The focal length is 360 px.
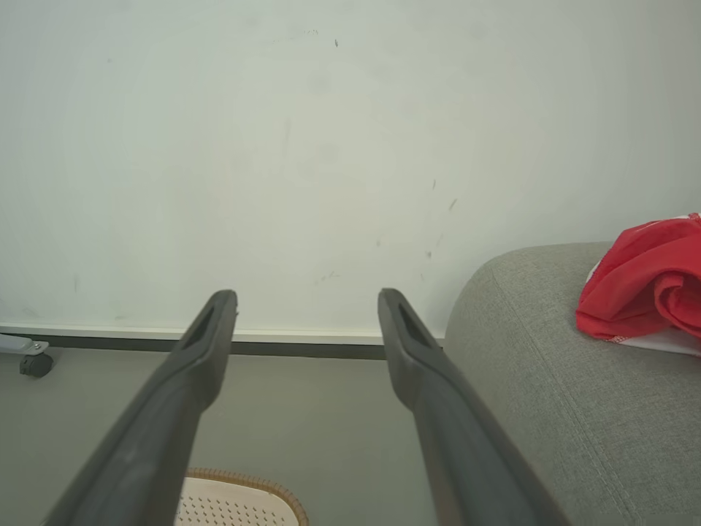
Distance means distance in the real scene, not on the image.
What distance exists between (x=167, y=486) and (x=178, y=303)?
0.744 metres

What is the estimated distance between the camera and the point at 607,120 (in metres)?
0.533

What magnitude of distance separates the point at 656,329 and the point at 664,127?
1.329 ft

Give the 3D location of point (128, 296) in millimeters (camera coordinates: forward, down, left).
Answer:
(722, 72, 482)

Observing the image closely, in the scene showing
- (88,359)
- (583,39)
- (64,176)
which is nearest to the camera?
(583,39)

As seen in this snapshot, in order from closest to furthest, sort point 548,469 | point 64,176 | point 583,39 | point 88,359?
point 548,469
point 583,39
point 64,176
point 88,359

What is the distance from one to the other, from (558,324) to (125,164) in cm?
68.7

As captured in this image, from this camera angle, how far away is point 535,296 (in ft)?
1.278

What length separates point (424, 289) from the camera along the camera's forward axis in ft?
2.206

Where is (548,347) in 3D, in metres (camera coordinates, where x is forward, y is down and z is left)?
(0.330, 0.077, -0.180)

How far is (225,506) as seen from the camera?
415 millimetres

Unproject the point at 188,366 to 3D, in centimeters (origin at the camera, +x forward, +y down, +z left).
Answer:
(7.9, 2.4, 3.8)

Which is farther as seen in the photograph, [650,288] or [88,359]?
[88,359]

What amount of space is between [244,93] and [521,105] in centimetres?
40.4

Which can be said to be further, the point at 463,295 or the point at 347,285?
the point at 347,285

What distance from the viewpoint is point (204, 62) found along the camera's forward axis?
52.7 cm

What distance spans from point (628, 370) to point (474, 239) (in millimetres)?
366

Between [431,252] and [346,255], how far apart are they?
0.151 metres

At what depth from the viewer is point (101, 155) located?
23.41 inches

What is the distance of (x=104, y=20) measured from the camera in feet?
1.659

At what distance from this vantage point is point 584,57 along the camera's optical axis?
50.1cm

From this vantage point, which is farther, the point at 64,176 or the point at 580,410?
the point at 64,176

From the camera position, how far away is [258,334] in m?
0.736
